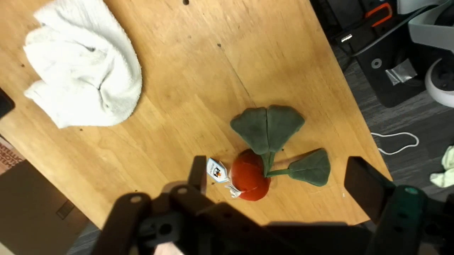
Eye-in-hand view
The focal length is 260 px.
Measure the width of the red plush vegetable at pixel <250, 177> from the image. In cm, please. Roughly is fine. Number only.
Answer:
6
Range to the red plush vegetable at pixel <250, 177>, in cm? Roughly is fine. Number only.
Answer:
41
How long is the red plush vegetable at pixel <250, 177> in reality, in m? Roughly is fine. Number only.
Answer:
0.08
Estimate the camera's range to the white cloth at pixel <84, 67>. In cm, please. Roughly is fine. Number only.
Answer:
40
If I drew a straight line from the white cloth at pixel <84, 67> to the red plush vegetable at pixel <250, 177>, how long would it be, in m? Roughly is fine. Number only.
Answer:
0.31
